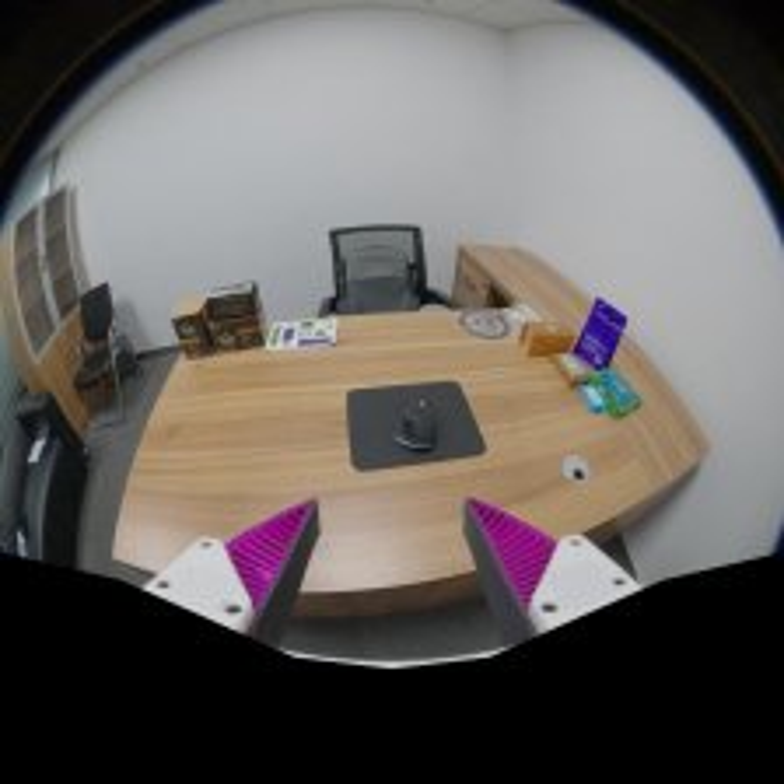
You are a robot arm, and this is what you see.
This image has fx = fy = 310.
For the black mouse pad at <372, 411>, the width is 0.257 metres.
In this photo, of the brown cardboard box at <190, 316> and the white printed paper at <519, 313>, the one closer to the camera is the brown cardboard box.
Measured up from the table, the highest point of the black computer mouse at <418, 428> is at 0.039 metres.
